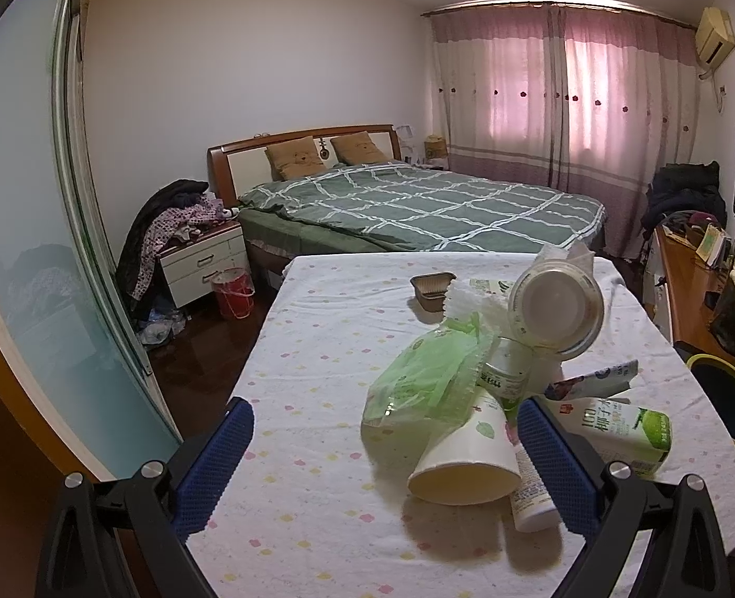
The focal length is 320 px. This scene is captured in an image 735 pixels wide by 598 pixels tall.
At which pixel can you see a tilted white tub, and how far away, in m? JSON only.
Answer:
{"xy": [556, 307], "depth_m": 0.218}

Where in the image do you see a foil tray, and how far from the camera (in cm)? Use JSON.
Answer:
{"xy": [432, 287], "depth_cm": 46.4}

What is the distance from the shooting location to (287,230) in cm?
167.2

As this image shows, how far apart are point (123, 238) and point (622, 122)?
4.15 m

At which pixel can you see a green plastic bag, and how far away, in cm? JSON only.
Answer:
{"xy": [425, 376], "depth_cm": 25.6}

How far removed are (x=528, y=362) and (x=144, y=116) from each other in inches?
98.23

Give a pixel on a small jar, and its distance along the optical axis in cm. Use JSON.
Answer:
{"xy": [509, 371], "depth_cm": 24.4}

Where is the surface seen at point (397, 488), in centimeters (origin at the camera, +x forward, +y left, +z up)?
(23.0, -2.3, -15.4)

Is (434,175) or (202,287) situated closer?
(202,287)

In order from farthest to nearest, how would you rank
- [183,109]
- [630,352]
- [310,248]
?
[183,109]
[310,248]
[630,352]

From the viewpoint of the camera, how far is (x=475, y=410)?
0.754 feet

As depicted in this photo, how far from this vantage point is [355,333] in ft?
1.38

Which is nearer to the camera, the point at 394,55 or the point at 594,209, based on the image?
the point at 594,209

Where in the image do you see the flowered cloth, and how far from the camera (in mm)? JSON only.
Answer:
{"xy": [304, 554], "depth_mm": 181}

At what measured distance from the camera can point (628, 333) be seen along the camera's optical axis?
1.190 ft

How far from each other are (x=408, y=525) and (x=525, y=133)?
345.9 cm

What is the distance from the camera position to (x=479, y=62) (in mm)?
2619

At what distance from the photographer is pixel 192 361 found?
5.157 ft

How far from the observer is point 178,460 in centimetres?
6.9

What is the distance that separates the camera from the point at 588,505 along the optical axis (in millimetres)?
53

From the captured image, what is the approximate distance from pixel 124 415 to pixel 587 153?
3.58 metres

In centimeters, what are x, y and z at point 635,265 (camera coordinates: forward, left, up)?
(218.6, -245.2, 34.4)

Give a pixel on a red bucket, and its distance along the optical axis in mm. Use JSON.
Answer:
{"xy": [233, 293], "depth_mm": 1803}
